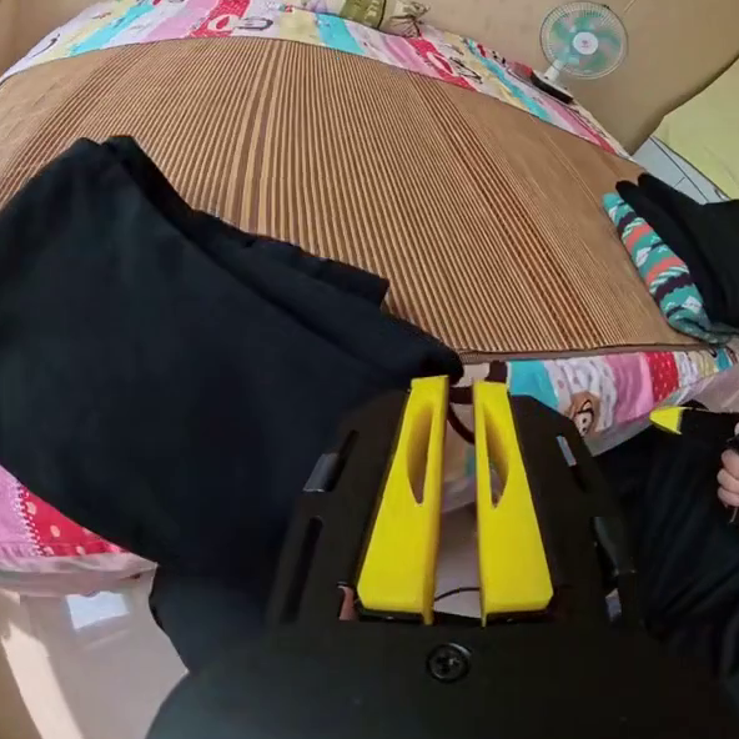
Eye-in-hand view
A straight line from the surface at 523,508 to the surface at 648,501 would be 0.504 m long.
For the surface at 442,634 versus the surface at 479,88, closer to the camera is the surface at 442,634.
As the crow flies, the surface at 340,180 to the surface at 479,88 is 0.714 m.
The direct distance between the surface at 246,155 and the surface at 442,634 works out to 0.418 m.
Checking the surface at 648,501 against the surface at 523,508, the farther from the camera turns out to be the surface at 648,501.
